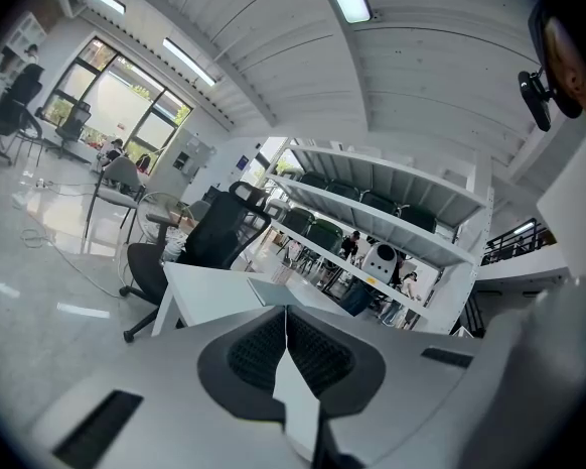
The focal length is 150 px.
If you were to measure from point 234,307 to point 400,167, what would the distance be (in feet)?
4.734

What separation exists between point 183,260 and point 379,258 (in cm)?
170.3

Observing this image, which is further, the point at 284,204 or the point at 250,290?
the point at 284,204

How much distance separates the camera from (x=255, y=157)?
5.366m

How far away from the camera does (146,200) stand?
2.934 m

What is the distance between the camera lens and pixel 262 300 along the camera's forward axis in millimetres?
458

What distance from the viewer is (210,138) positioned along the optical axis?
395.4 cm

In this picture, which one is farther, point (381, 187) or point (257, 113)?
point (257, 113)

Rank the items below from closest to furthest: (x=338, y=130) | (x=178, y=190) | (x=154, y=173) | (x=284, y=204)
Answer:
(x=284, y=204) < (x=338, y=130) < (x=154, y=173) < (x=178, y=190)

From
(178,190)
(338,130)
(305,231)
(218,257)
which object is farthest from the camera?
(178,190)

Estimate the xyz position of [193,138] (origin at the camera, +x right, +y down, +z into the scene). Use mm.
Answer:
(-2731, -2662, 3351)

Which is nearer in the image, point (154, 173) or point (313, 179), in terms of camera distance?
point (313, 179)

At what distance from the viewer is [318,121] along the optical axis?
2.429 m

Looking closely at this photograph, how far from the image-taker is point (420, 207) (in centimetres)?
100.3

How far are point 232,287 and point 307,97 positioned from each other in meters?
2.962

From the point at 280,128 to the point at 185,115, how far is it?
3.203m

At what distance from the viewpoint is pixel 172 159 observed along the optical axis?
3.219 meters

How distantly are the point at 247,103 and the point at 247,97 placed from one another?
0.643m

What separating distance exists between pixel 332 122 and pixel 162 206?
4.626 metres

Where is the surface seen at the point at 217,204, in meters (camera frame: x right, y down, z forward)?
(-0.608, -0.246, 1.149)

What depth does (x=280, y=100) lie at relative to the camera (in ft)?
7.781

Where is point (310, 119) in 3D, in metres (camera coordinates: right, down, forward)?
(0.354, -2.216, 2.530)

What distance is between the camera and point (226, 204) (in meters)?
1.144
